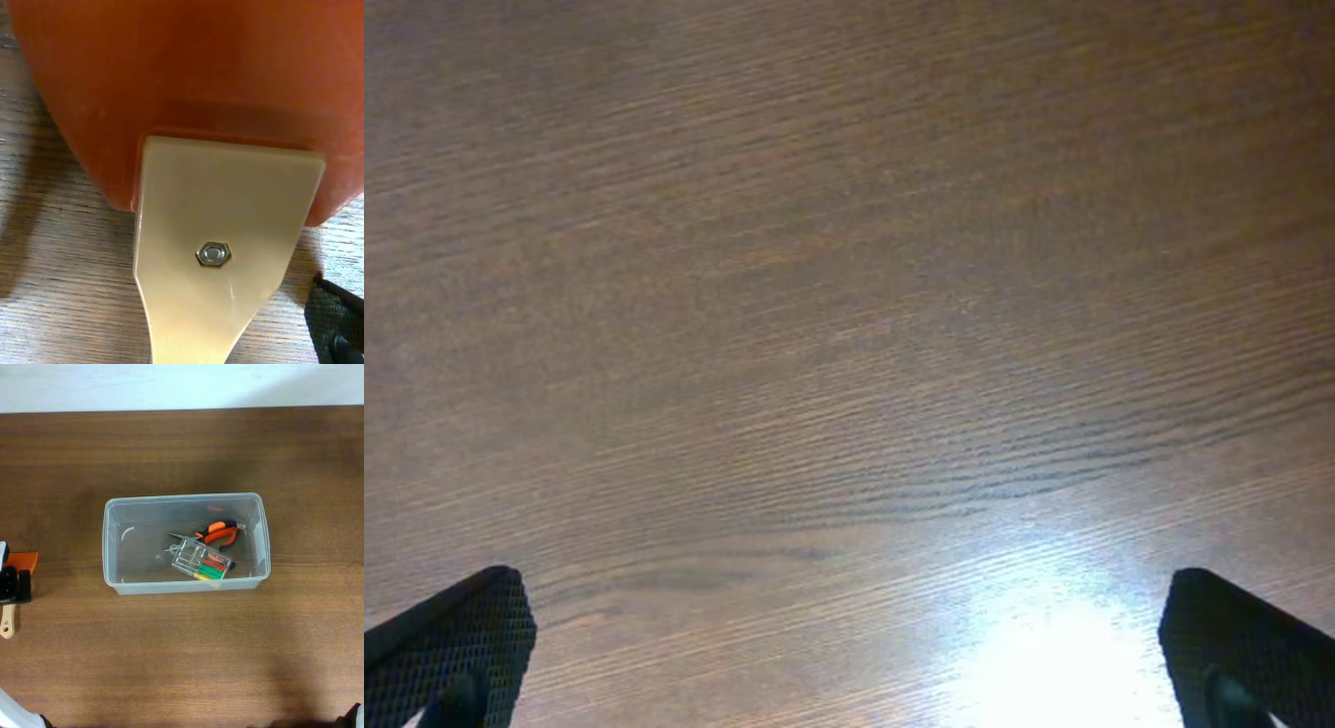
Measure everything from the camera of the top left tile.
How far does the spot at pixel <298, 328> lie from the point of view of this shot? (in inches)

4.2 inches

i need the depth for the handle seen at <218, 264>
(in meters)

0.072 meters

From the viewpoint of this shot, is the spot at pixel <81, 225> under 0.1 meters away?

yes

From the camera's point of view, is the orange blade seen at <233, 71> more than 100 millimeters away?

no

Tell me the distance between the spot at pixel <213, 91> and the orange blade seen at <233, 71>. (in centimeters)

0.5 centimeters

